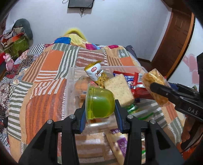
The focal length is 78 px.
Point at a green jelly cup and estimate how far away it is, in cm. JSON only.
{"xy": [100, 102], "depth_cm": 9.7}
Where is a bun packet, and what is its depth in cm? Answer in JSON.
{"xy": [81, 88], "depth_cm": 16.3}
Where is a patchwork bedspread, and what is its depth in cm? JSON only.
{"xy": [48, 79], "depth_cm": 31.3}
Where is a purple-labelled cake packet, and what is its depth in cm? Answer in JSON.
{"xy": [119, 143], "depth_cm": 12.2}
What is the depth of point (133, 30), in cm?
125.8
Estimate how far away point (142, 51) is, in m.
1.702
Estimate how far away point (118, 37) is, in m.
1.353
